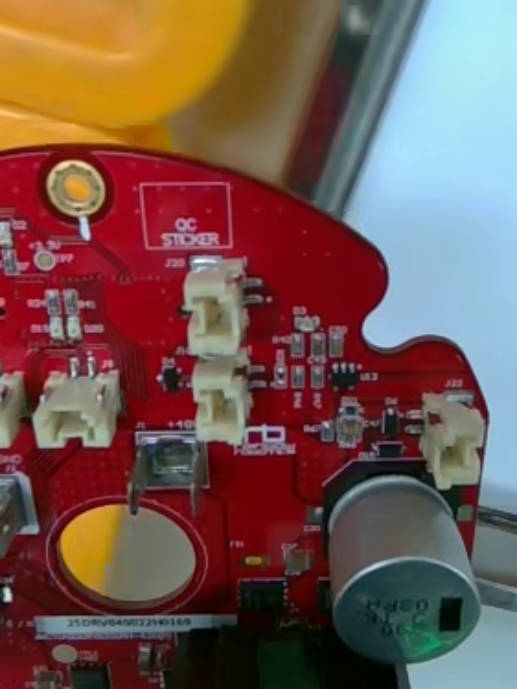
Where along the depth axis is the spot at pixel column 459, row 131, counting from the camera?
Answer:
20.7 cm.
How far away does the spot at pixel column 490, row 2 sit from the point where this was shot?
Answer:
19.0 cm.
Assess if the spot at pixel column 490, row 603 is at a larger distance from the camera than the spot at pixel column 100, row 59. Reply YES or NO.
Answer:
YES.
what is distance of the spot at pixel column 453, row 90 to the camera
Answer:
20.2 cm.
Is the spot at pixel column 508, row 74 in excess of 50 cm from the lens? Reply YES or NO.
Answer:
NO.
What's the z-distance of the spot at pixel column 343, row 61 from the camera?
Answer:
19.3 cm.
